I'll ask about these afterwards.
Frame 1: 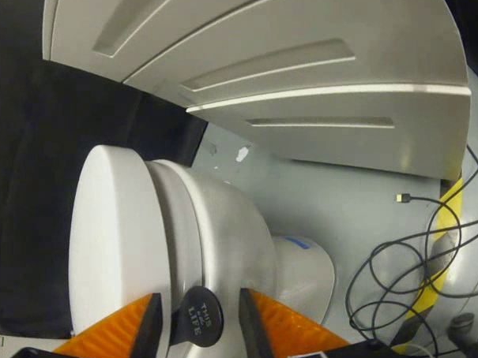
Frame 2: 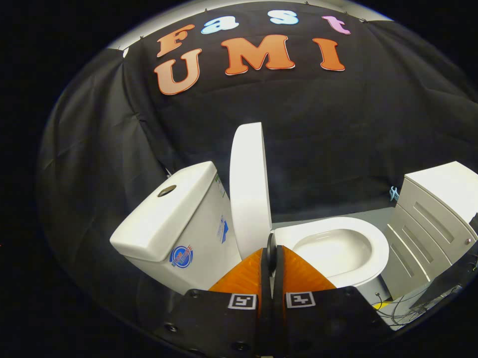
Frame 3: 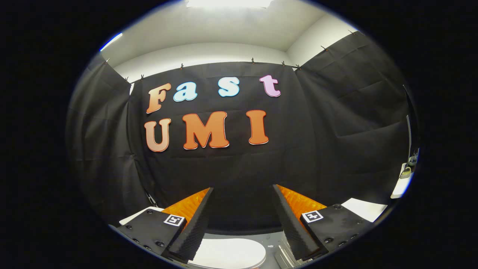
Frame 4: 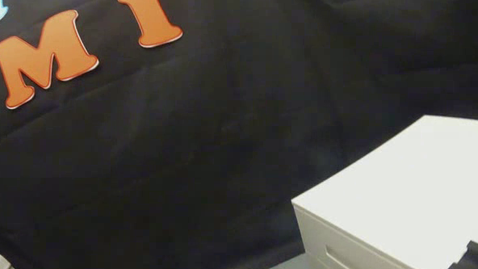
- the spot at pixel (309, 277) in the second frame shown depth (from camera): 8.0 centimeters
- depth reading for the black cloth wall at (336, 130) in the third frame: 85.6 centimeters
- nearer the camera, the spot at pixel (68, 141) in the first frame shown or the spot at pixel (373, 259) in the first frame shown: the spot at pixel (373, 259) in the first frame shown
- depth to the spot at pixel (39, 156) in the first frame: 62.6 centimeters
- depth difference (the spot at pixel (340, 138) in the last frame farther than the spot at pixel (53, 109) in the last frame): 34.5 centimeters
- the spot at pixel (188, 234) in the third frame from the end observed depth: 27.8 centimeters
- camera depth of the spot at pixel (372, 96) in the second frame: 62.8 centimeters
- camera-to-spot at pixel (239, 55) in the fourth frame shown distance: 100.7 centimeters
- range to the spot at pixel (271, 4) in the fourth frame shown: 102.8 centimeters
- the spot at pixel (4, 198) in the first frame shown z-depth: 55.7 centimeters
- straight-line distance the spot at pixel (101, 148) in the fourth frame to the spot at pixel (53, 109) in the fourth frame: 25.2 centimeters
